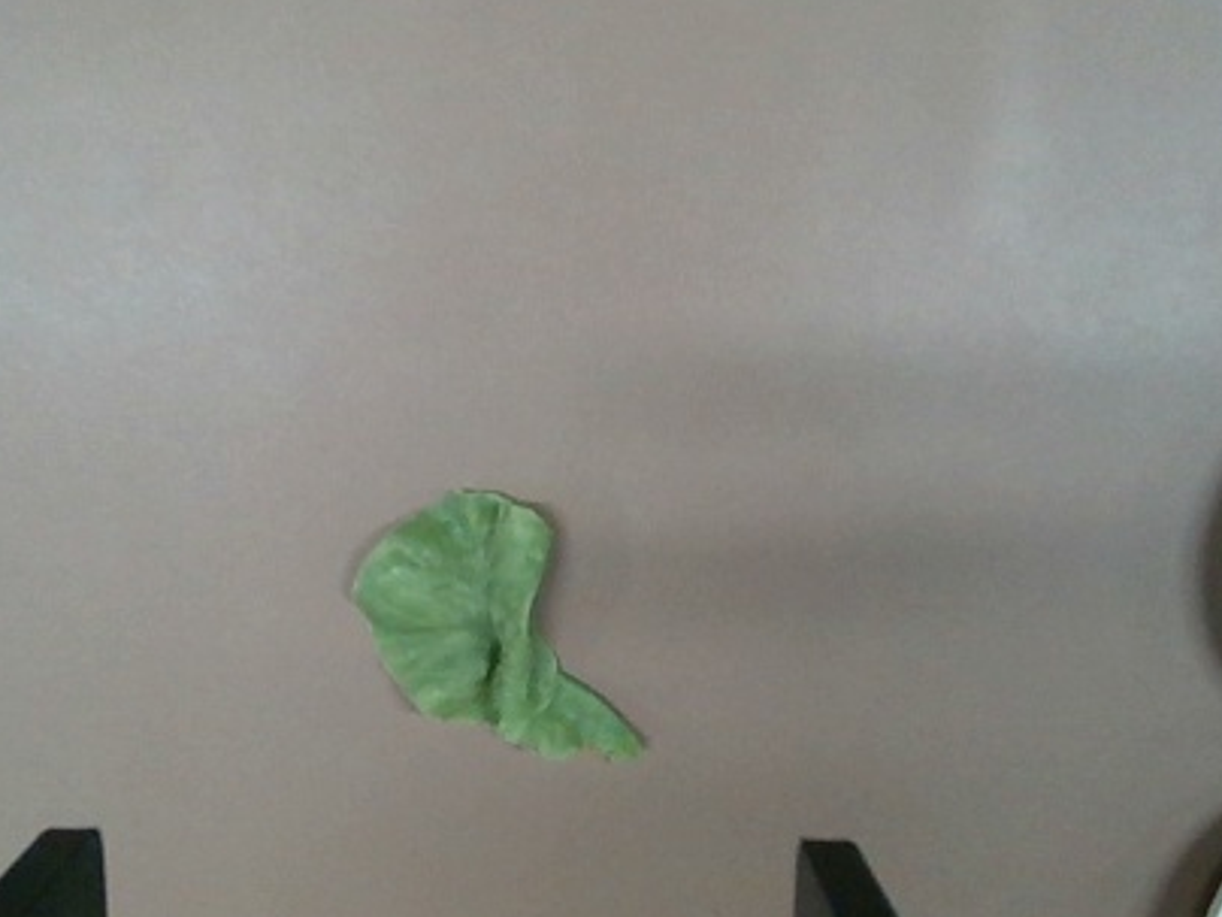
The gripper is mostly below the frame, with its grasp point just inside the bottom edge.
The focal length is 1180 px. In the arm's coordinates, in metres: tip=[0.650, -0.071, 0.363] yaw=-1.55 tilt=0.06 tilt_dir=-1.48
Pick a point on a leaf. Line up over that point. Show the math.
Leaf: at (446, 591)
Going straight down, the gripper lands at: (458, 527)
Offset right in the image ≈ -0.006 m
Offset up in the image ≈ -0.028 m
Image right, in the arm's axes = (cos(yaw), sin(yaw)) = (cos(-1.55), sin(-1.55)) = (0.021, -1.000)
Image up, in the arm's axes = (-sin(yaw), cos(yaw)) = (1.000, 0.021)
Move = offset right × image right + offset up × image up = -0.006 × (0.021, -1.000) + (-0.028) × (1.000, 0.021) = (-0.028, 0.005) m
Goal = tip + move = (0.650, -0.071) + (-0.028, 0.005) = (0.622, -0.066) m
Distance to move = √((-0.028)² + 0.005²) = 0.028 m
Lined up to begin with (within 0.02 m)? 0.028 ≥ 0.02, so no
